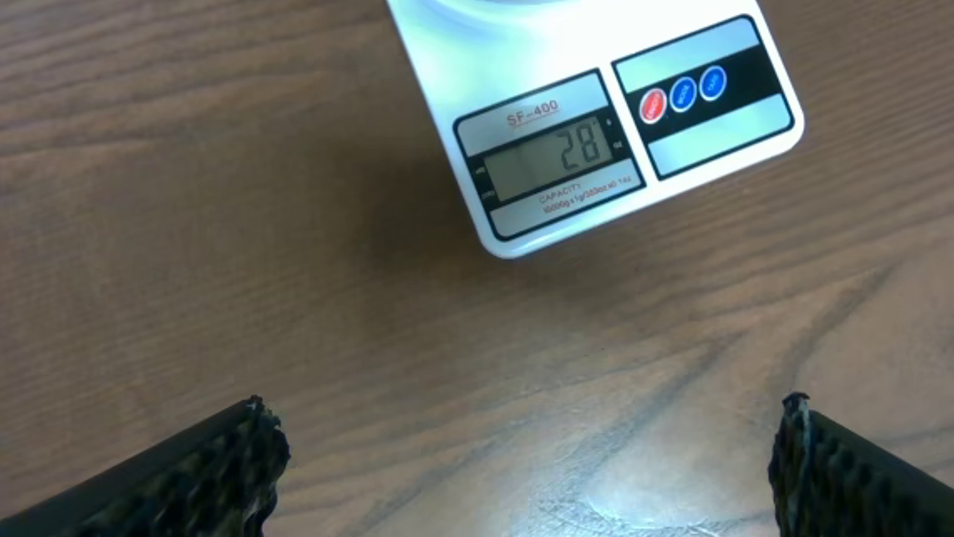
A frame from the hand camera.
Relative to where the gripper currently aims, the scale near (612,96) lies 3.6 centimeters to the right and 2.9 centimeters up.
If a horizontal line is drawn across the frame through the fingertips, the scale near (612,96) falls above it.
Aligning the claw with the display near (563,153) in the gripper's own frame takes 1.5 centimeters to the right and 0.8 centimeters up.
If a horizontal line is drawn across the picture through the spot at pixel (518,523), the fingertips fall above it.
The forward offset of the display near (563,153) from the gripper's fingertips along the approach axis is 15.1 centimeters.
